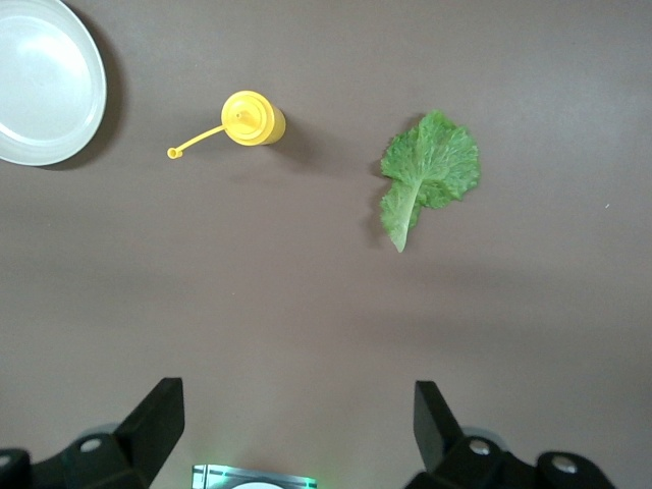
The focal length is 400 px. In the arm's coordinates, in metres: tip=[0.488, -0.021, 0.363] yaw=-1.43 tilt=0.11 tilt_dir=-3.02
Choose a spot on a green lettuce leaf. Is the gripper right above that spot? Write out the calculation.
Green lettuce leaf: pixel (428, 172)
Spot straight below the gripper: (318, 230)
Error right in the picture ≈ 0.137 m
Error up in the picture ≈ 0.075 m
Picture right, in the arm's axes = (cos(yaw), sin(yaw)) = (cos(-1.43), sin(-1.43)) = (0.140, -0.990)
Picture up, in the arm's axes = (-sin(yaw), cos(yaw)) = (0.990, 0.140)
Move = error right · picture right + error up · picture up = 0.137 · (0.140, -0.990) + 0.075 · (0.990, 0.140) = (0.093, -0.125) m
New position = tip + move = (0.488, -0.021) + (0.093, -0.125) = (0.581, -0.146) m
Length of the move = √(0.093² + (-0.125)²) = 0.156 m
Lined up (within 0.02 m)? 0.156 ≥ 0.02, so no
